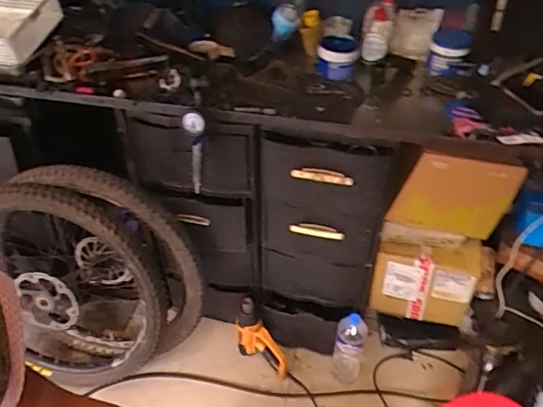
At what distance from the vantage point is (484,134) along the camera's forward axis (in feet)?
3.45

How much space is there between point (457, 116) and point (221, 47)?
2.036 ft

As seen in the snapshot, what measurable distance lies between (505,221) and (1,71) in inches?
53.31

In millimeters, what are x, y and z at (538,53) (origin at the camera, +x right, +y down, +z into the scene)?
(651, -366, 1191)

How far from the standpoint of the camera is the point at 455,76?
1245 millimetres

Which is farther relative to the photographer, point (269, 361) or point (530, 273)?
point (269, 361)

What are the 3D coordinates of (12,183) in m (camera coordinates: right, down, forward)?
(-0.679, -0.052, 1.266)

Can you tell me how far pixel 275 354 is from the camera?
1.54 metres

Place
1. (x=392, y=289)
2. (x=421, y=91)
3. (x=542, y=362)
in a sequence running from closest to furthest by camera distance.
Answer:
(x=542, y=362)
(x=421, y=91)
(x=392, y=289)

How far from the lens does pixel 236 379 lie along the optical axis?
154.6 centimetres

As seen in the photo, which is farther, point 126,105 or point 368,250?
point 368,250

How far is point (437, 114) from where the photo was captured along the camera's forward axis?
1.22 metres

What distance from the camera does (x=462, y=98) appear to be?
3.931 feet

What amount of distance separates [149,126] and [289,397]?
918mm

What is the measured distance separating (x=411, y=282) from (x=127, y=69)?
961 millimetres

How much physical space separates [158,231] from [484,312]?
37.31 inches

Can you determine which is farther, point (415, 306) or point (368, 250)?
point (415, 306)

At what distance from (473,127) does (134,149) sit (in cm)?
82.3

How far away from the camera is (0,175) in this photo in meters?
1.35

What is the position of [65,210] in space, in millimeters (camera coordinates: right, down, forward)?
(-526, 18, 1229)

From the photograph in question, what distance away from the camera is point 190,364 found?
5.234ft

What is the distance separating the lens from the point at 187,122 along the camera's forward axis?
1070mm

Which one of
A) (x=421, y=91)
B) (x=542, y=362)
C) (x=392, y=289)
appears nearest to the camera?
(x=542, y=362)
